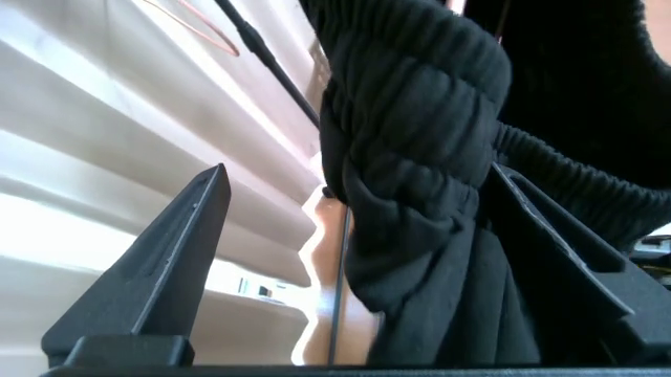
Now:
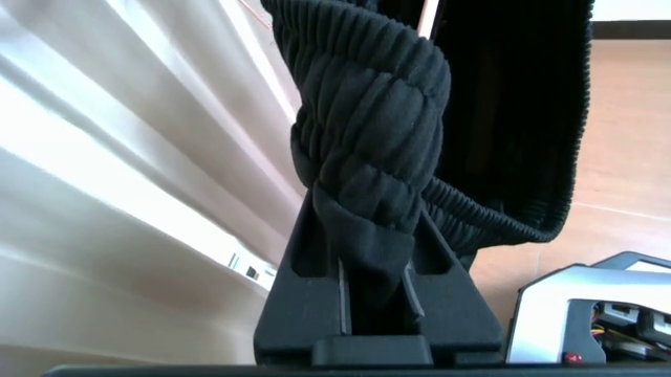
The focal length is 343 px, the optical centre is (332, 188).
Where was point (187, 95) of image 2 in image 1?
[142, 128]
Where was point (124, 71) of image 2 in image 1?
[61, 119]
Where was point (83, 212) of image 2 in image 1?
[54, 282]
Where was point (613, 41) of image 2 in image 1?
out of view
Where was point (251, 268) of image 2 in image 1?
[262, 287]
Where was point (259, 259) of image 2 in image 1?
[266, 277]
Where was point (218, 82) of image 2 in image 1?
[173, 105]
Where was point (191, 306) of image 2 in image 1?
[204, 345]
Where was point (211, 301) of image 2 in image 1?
[225, 334]
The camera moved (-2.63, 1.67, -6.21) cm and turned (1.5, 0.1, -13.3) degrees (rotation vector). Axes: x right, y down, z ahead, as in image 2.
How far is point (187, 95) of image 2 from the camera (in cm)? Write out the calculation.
In image 1: (142, 128)
Lens distortion: small
Corrected for the turn = (142, 128) rotated by (-1.5, -0.1, 13.3) degrees = (160, 95)
Disparity in x = 160 − 187 = -27 px
Pixels from centre = 160 − 332 = -172 px
Depth = (focal length × move right − pixels from centre × move ahead) / disparity = (343 × (-2.63) − (-172) × (-6.21)) / (-27) = (-902.09 − 1068.12) / (-27) = -1970.21 / (-27) = 73.0 cm
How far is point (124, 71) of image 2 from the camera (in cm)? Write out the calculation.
In image 1: (61, 119)
Lens distortion: small
Corrected for the turn = (61, 119) rotated by (-1.5, -0.1, 13.3) degrees = (84, 68)
Disparity in x = 84 − 124 = -40 px
Pixels from centre = 84 − 332 = -248 px
Depth = (focal length × move right − pixels from centre × move ahead) / disparity = (343 × (-2.63) − (-248) × (-6.21)) / (-40) = (-902.09 − 1540.08) / (-40) = -2442.17 / (-40) = 61.1 cm
